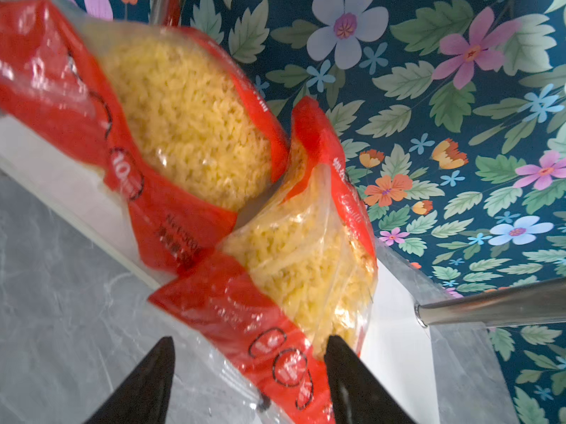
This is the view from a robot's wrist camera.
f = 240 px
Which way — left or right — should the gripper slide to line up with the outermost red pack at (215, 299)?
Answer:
left
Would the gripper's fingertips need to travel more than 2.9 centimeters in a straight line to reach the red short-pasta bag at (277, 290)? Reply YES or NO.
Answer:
YES
